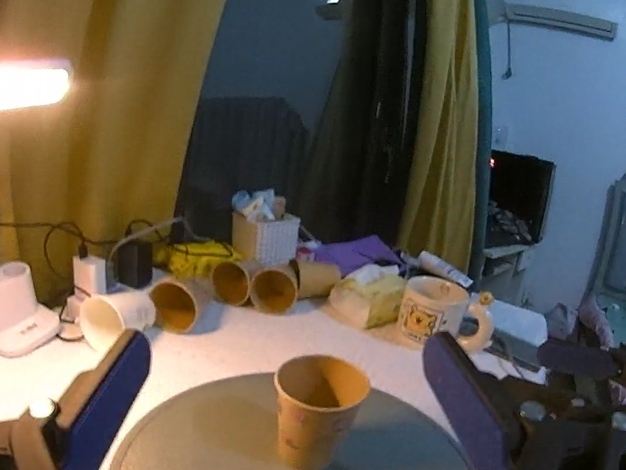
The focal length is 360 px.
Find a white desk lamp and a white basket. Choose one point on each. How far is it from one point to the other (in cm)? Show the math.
White desk lamp: pixel (17, 325), depth ≈ 35.3 cm
White basket: pixel (271, 243), depth ≈ 64.5 cm
Offset across the image ≈ 33.1 cm
Depth offset = 64.5 - 35.3 = 29.2 cm
Straight-line distance = sqrt(offset across the image^2 + depth offset^2) = sqrt(33.1^2 + 29.2^2) = 44.1 cm
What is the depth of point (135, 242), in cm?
50.1
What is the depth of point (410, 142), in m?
1.211
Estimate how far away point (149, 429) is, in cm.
27.7
